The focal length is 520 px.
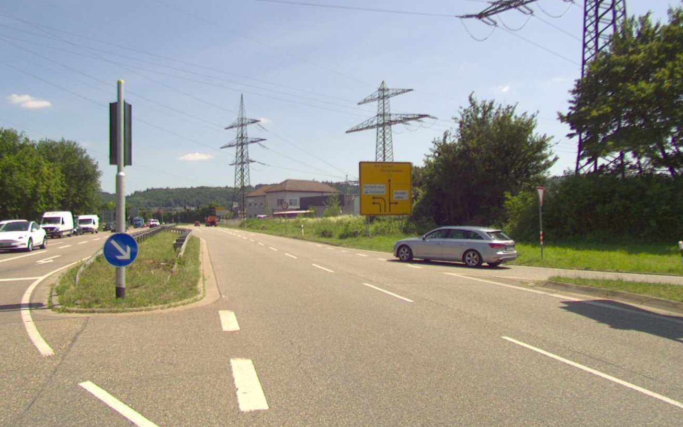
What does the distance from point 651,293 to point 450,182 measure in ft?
101

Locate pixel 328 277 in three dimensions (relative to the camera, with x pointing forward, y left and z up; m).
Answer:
(14.25, 0.38, -1.67)

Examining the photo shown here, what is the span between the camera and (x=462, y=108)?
124ft

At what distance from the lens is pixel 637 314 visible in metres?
9.23

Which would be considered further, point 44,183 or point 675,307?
point 44,183

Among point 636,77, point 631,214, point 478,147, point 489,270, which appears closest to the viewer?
point 489,270

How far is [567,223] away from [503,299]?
18.7m

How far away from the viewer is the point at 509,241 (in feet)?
60.3

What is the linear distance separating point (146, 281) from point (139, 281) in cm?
24

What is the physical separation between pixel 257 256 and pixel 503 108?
79.0 ft

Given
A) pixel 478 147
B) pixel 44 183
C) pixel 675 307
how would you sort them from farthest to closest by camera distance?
pixel 44 183 → pixel 478 147 → pixel 675 307

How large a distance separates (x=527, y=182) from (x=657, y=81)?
891cm

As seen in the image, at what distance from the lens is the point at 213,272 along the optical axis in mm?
14546

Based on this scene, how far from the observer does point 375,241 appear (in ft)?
105

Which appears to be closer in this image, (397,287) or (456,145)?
(397,287)

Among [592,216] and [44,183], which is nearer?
[592,216]

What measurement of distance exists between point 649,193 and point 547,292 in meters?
15.4

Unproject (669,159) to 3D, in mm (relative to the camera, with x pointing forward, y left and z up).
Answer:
(28361, -16403, 2633)

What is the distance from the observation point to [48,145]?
74.1m

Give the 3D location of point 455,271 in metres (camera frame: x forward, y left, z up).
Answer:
(16.96, -3.53, -1.77)

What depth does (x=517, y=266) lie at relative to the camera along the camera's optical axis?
1817 cm

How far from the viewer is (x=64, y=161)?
7356 cm

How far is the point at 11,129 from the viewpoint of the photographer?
45478 mm
